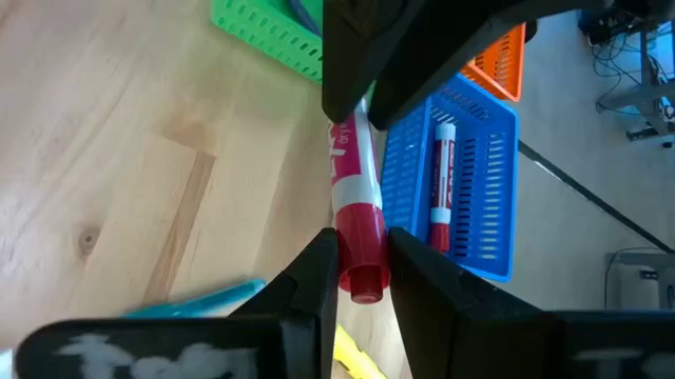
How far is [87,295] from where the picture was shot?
17.5cm

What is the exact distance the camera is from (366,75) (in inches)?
4.14

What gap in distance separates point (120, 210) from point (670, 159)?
4.58 metres

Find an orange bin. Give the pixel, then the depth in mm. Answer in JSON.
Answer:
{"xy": [503, 51], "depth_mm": 345}

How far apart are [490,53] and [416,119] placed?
165mm

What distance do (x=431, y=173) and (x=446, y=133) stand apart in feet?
0.13

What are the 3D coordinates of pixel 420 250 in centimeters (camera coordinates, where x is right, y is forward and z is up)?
(2.2, 8.8, -1.6)

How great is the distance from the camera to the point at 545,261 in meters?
1.91

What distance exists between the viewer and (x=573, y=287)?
2.03 meters

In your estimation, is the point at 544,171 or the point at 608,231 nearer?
the point at 544,171

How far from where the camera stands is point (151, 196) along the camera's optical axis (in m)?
0.20

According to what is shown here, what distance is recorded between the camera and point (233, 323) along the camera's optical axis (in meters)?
0.04

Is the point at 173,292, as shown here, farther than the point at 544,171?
No

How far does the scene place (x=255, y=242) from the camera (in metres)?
0.23

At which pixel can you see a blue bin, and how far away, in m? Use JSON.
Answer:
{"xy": [468, 179], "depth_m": 0.324}

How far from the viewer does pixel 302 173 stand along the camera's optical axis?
0.25 meters

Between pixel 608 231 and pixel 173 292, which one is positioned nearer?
pixel 173 292

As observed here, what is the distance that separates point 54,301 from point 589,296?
266.4cm

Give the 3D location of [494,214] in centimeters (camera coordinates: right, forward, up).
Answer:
(13.7, 29.7, -2.4)
